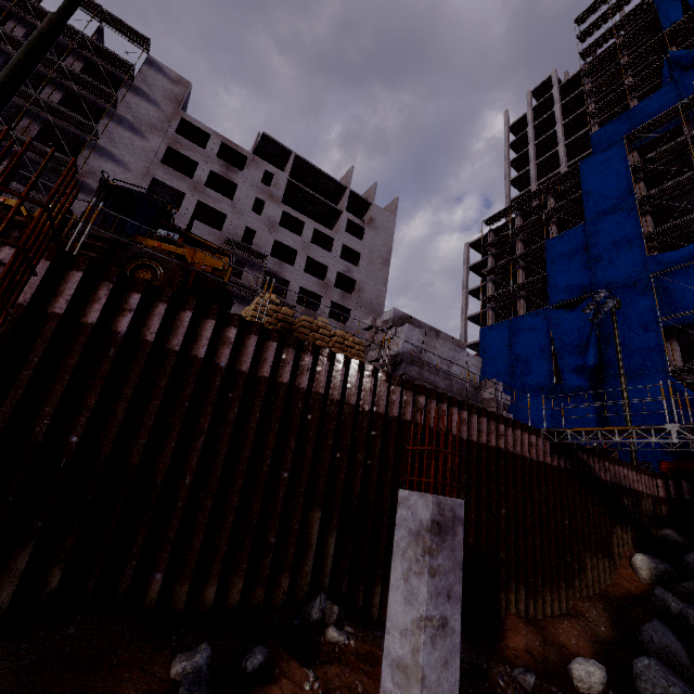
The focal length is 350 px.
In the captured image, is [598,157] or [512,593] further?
[598,157]

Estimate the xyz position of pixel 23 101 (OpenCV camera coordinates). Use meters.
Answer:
(-25.27, -19.18, 27.09)

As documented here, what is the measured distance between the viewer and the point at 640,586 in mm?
13914

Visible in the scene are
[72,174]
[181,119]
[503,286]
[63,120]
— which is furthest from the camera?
[503,286]

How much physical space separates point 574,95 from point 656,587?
60.4 meters

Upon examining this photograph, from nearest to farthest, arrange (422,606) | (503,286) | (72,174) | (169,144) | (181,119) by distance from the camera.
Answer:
(72,174) < (422,606) < (169,144) < (181,119) < (503,286)

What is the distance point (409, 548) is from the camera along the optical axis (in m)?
4.26

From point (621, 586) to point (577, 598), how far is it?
2893 millimetres

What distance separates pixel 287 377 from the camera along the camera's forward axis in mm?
8375

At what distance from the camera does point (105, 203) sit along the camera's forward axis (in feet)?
94.8

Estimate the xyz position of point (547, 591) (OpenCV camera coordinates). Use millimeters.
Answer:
(6847, 8368, 11875)

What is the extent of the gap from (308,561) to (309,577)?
32 centimetres

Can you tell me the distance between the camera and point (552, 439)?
1428cm

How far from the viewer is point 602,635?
1118 cm

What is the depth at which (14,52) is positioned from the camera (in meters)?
27.5

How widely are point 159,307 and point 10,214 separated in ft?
15.4

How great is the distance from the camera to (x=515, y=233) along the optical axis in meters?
42.3

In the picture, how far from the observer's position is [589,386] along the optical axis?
2858 centimetres

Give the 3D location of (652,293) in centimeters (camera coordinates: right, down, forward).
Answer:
(2404, -423, 2733)

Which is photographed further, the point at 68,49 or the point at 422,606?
the point at 68,49

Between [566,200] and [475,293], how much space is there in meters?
14.7

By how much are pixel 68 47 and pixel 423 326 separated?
4062 cm
